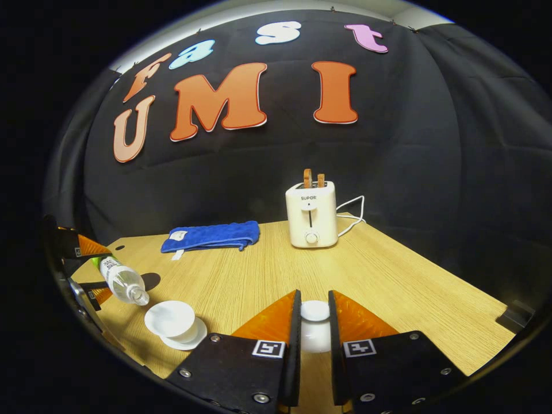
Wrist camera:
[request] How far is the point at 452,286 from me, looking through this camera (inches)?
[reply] It's 6.6 inches away.
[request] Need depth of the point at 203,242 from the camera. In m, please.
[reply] About 0.522 metres from the camera.
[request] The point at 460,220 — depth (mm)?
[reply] The point at 460,220 sits about 401 millimetres away.
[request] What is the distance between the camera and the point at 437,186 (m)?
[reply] Looks like 0.459 metres.
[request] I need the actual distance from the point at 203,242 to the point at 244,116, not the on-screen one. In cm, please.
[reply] Straight line: 48.0 centimetres.
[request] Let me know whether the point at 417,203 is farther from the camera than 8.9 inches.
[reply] yes
